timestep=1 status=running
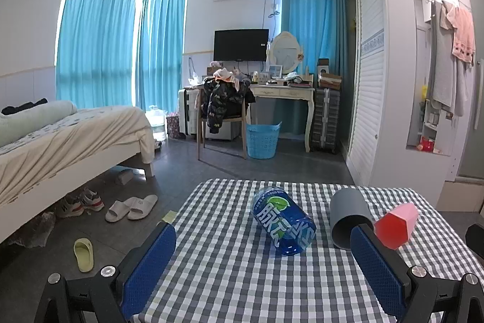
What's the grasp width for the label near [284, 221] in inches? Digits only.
2.3
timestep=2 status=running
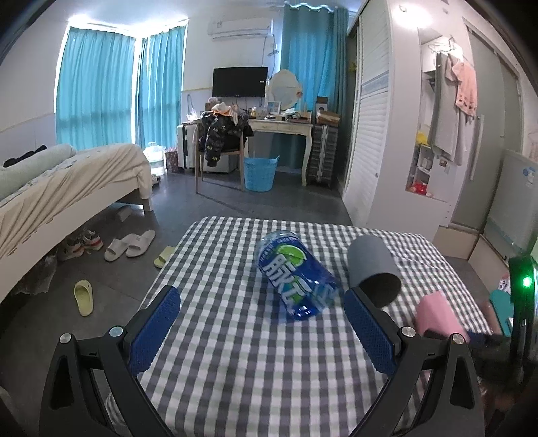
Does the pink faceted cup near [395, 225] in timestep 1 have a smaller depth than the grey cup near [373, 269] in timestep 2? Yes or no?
no
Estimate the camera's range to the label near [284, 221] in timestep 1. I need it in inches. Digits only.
11.6
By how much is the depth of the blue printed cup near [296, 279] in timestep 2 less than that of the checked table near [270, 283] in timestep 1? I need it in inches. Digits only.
1.8
